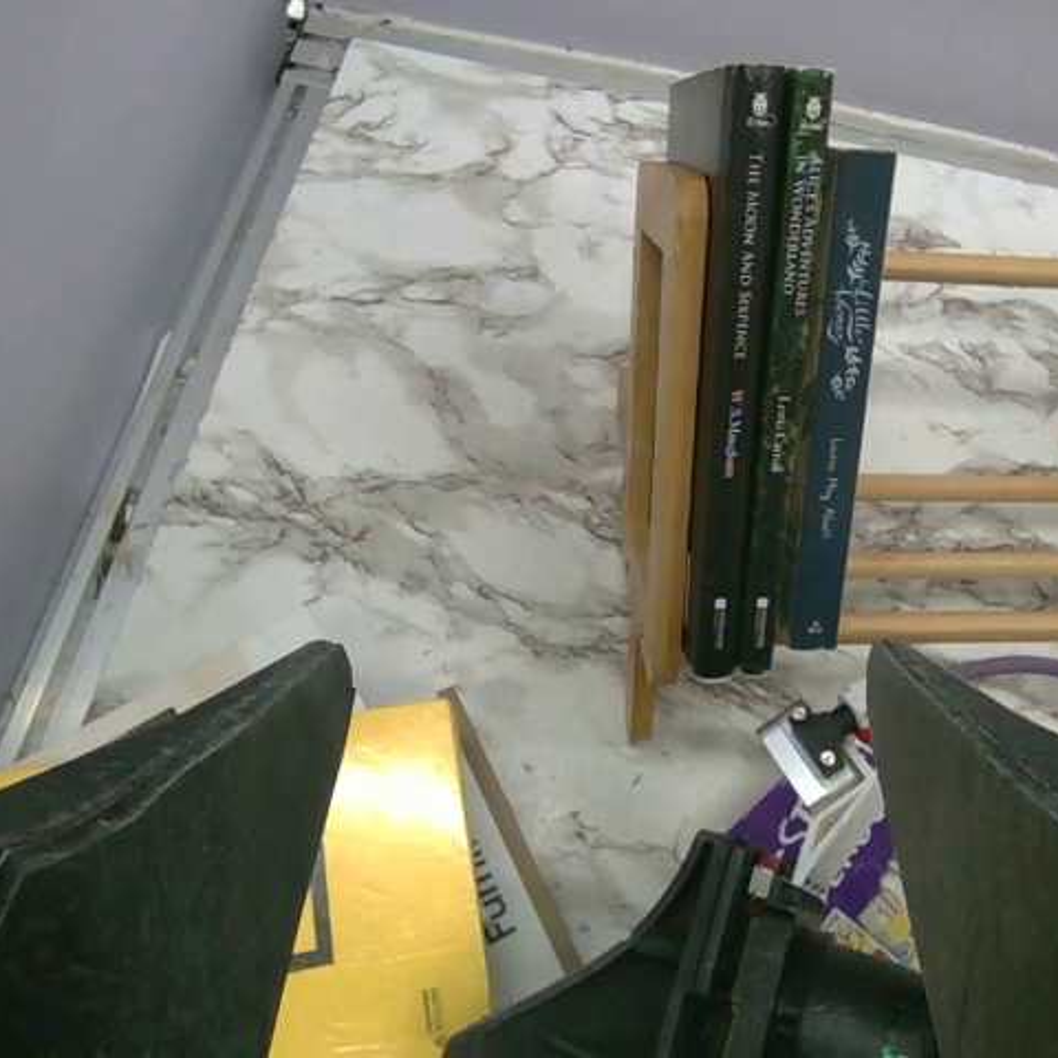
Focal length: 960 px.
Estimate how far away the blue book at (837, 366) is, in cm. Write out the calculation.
Actual span ≈ 19.4 cm
Opposite edges: (804, 649), (863, 150)
Span in pixels = sqrt((863 - 804)^2 + (649 - 150)^2) = 502 px
Depth = focal length * actual span / span in pixels = 960 * 19.4 / 502 = 37.1 cm
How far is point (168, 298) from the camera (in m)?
0.584
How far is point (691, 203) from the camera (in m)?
0.321
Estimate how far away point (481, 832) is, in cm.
43.0
